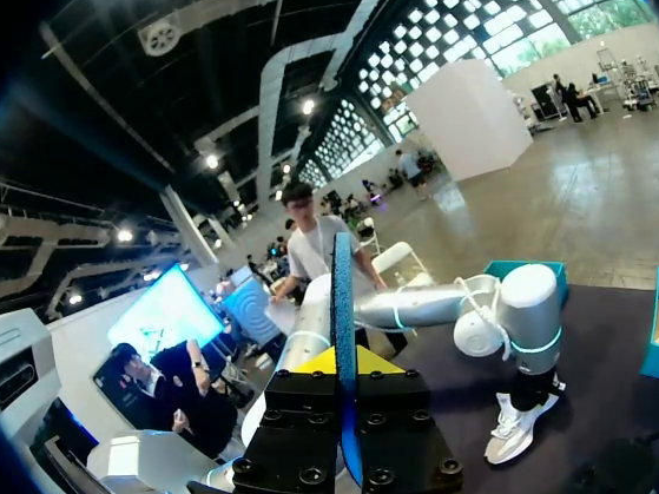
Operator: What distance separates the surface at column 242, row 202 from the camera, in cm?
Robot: About 765.9 cm.
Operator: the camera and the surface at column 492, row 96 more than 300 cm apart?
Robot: Yes.
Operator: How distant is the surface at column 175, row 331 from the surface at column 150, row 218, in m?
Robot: About 5.755 m.
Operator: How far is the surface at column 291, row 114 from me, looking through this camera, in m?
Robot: About 6.832 m.
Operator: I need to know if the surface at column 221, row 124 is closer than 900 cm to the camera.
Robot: Yes.
